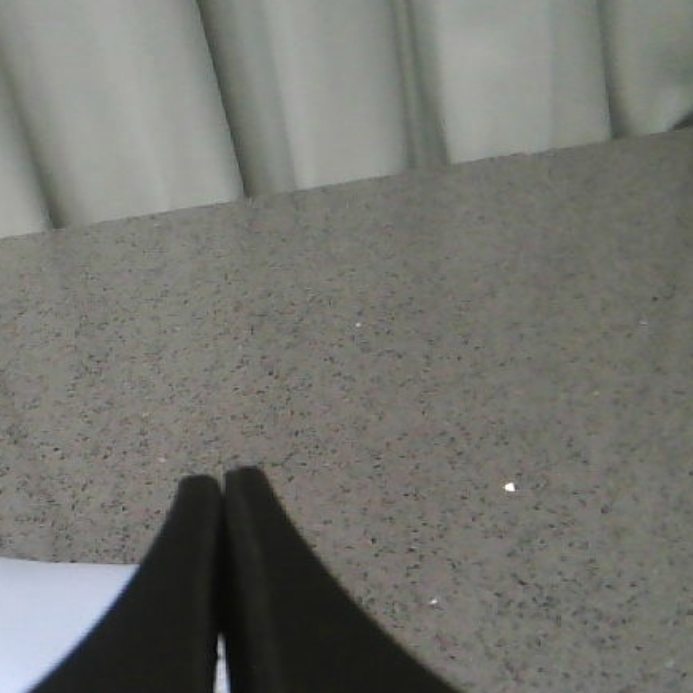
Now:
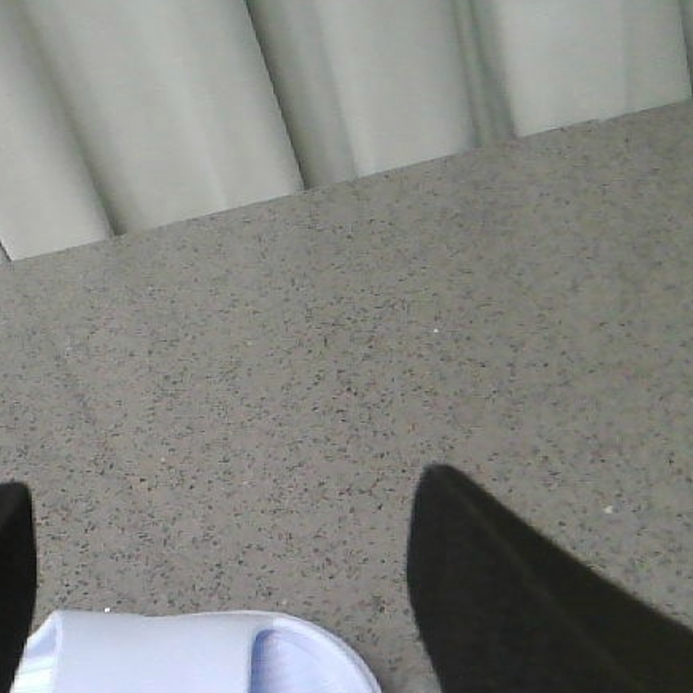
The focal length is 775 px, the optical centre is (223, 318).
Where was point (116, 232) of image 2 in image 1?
[56, 226]
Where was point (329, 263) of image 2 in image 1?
[263, 262]
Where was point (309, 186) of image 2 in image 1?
[249, 195]
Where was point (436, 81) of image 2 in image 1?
[376, 102]
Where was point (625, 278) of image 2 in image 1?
[539, 287]
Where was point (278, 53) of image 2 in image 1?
[228, 61]
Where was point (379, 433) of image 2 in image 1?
[296, 412]
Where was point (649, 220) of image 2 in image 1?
[564, 238]
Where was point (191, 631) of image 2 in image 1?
[87, 573]
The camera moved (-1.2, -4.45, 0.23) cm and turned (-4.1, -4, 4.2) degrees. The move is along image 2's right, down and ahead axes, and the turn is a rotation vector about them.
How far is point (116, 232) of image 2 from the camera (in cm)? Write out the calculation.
In image 1: (56, 226)
Lens distortion: small
With the camera's turn undone = (56, 226) rotated by (4.1, 4, -4.2) degrees = (102, 181)
Parallax in y = 181 - 232 = -51 px
Pixels from centre = 181 - 318 = -137 px
Depth = (focal length × move down - pixels from centre × move ahead) / parallax = (775 × (-4.45) - (-137) × 0.23) / (-51) = (-3448.75 - (-31.51)) / (-51) = -3417.24 / (-51) = 67.0 cm
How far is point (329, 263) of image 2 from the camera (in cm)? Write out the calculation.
In image 1: (263, 262)
Lens distortion: small
With the camera's turn undone = (263, 262) rotated by (4.1, 4, -4.2) degrees = (312, 201)
Parallax in y = 201 - 263 = -62 px
Pixels from centre = 201 - 318 = -117 px
Depth = (focal length × move down - pixels from centre × move ahead) / parallax = (775 × (-4.45) - (-117) × 0.23) / (-62) = (-3448.75 - (-26.91)) / (-62) = -3421.84 / (-62) = 55.2 cm
